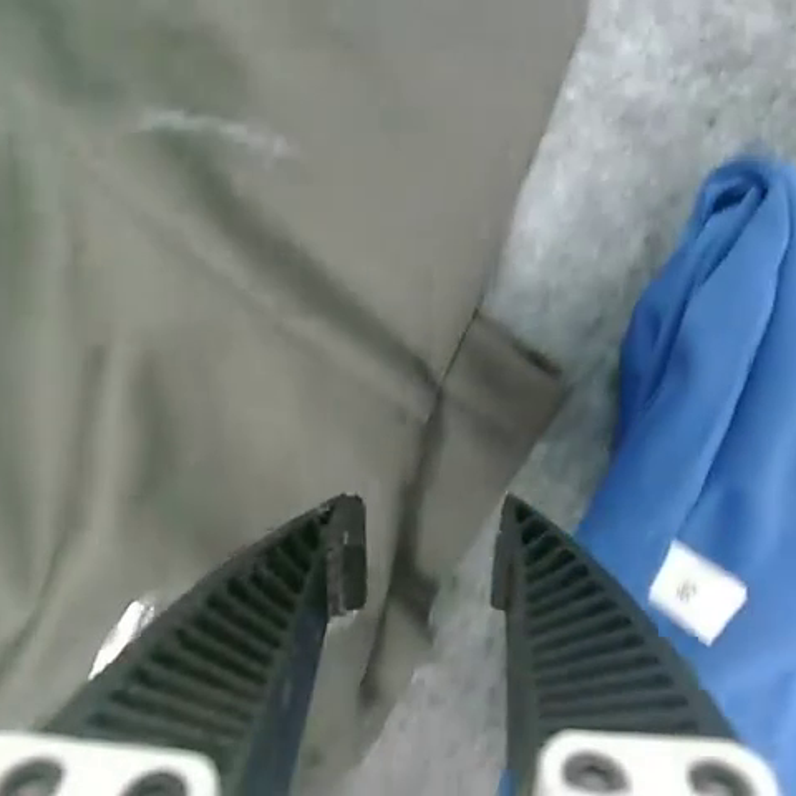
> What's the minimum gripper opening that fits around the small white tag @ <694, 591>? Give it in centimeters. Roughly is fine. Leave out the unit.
2
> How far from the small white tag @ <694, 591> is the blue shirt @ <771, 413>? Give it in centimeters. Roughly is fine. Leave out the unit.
4
